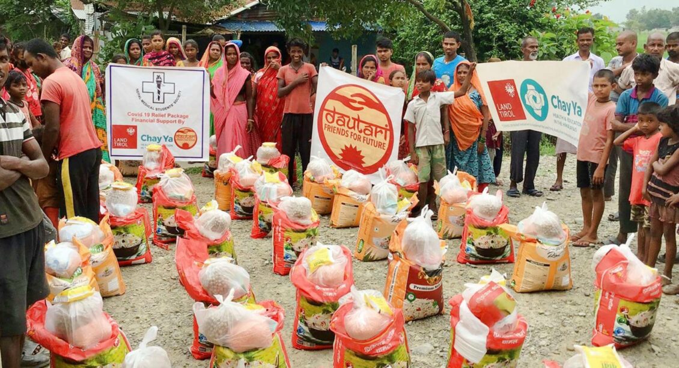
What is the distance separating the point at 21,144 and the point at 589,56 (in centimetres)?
601

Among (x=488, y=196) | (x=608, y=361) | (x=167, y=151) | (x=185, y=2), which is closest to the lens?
(x=608, y=361)

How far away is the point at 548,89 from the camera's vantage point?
601cm

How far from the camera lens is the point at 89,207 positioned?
15.5 feet

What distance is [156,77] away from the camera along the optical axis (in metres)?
7.27

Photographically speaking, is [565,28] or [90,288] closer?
[90,288]

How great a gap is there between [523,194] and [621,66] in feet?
5.83

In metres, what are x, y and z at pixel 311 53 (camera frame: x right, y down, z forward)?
(-0.71, -3.34, 16.06)

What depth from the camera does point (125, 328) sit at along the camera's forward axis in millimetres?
3936

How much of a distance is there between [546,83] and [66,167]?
4311 millimetres

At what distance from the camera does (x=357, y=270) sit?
15.9ft

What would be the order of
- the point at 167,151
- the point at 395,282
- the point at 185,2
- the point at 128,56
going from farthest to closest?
the point at 185,2, the point at 128,56, the point at 167,151, the point at 395,282

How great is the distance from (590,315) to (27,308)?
10.8 feet

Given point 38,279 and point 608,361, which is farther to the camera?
point 38,279

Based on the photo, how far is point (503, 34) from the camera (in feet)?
39.3

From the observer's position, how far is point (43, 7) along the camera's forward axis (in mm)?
22672

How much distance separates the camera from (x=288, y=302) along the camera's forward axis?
433cm

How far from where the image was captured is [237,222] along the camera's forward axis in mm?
6133

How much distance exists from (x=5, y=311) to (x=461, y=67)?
483 cm

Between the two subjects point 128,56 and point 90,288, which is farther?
point 128,56

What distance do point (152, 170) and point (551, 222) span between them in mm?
4057

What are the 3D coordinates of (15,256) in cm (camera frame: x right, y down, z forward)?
(-140, 31, 271)

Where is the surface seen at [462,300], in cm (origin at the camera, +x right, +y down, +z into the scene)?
(60, 57, 305)
